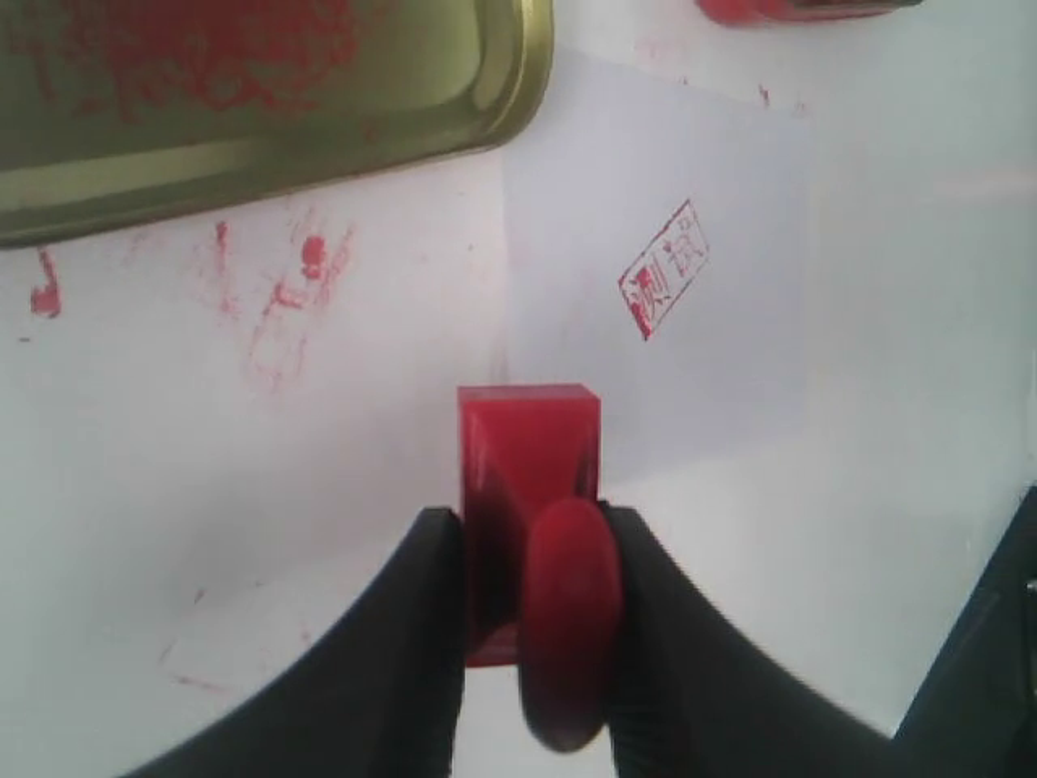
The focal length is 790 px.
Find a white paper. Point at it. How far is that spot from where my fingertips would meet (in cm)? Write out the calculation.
Where the fingertips would meet: at (527, 565), depth ≈ 12.0 cm
White paper: at (624, 146), depth ≈ 20.4 cm
Ahead = object depth - fingertip depth = 20.4 - 12.0 = 8.4 cm
Right of the fingertips ≈ 2.6 cm
Down from the fingertips ≈ -8.4 cm
Distance = sqrt(ahead^2 + right^2 + down^2) = sqrt(8.4^2 + 2.6^2 + (-8.4)^2) = 12.2 cm
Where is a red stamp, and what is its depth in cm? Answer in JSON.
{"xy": [674, 258], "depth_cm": 21.9}
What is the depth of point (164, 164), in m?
0.122
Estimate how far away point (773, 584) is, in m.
0.256
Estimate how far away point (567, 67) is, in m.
0.189
